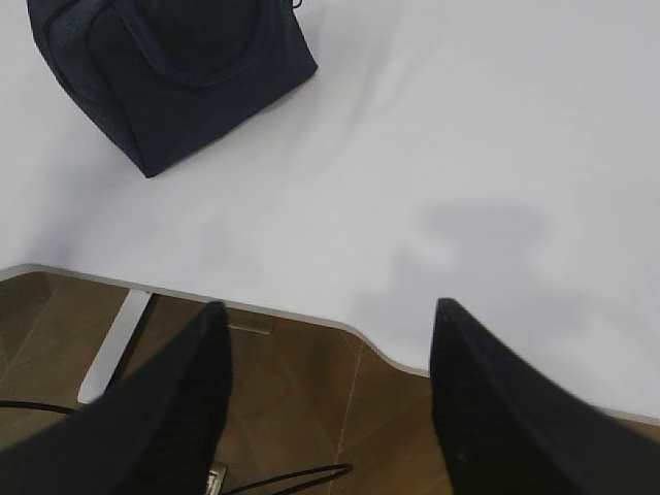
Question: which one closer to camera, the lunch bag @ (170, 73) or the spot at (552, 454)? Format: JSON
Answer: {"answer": "spot at (552, 454)"}

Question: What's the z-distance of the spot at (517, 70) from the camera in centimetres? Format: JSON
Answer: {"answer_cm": 56.1}

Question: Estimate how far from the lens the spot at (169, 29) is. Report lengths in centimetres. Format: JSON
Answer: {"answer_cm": 42.1}

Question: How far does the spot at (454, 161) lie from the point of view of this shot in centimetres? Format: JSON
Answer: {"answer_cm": 50.3}

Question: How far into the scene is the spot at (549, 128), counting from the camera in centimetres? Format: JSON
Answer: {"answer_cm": 51.0}

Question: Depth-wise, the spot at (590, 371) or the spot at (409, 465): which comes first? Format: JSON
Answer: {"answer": "spot at (590, 371)"}

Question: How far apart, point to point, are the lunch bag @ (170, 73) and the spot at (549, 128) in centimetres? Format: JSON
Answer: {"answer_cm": 36.5}

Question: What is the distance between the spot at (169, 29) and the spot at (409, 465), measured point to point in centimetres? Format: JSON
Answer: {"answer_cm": 95.4}

